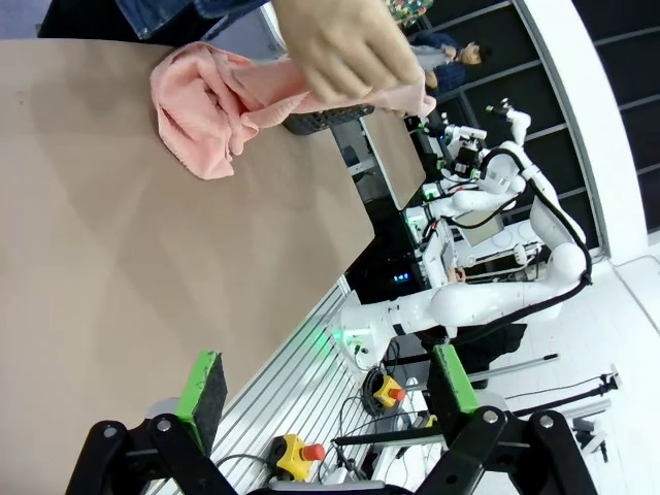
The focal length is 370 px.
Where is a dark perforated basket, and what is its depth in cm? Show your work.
Pixel: (303, 124)
Edge pixels: (285, 126), (363, 116)
Apparent span = √((363 - 285)² + (126 - 116)²) = 79 px
Physical span ≈ 19.6 cm
Distance from the camera = focal length × physical span / apparent span = 370 × 19.6 / 79 = 91.8 cm
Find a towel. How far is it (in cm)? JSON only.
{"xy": [213, 97], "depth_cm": 58.3}
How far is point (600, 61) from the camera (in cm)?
308.5
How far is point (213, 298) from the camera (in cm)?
54.3
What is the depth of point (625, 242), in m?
3.52
